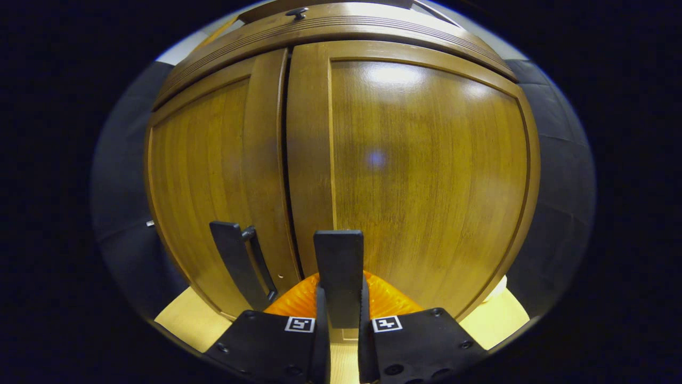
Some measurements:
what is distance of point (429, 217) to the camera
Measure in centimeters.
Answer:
15.6
